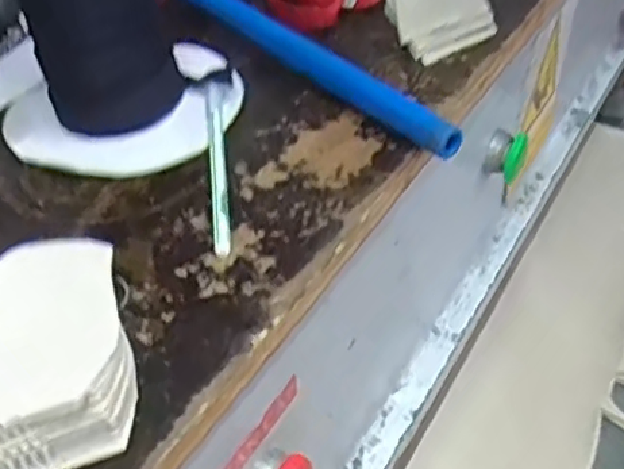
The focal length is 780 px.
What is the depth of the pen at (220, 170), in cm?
41.3
